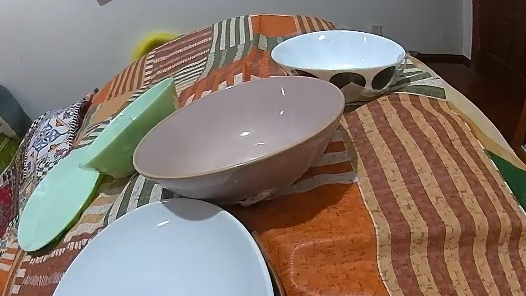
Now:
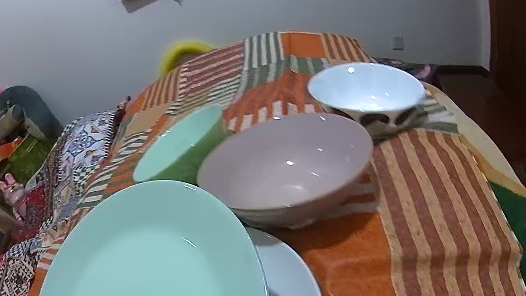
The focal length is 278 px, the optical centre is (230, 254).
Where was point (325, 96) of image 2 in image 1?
[291, 61]
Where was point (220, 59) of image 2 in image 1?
[187, 44]
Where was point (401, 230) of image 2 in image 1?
[387, 204]
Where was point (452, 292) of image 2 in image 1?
[456, 281]
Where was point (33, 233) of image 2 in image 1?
[0, 233]
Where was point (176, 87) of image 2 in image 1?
[142, 74]
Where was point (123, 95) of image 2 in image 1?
[91, 88]
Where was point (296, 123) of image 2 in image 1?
[256, 87]
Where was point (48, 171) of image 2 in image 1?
[15, 169]
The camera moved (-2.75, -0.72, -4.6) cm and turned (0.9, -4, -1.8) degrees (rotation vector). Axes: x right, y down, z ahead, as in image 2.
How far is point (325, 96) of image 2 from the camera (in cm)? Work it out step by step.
Same point in image 1: (291, 61)
Lens distortion: too large to triangulate
Estimated depth: about 28.7 cm
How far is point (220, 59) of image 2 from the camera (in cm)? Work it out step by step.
Same point in image 1: (187, 44)
Lens distortion: too large to triangulate
Estimated depth: about 63.4 cm
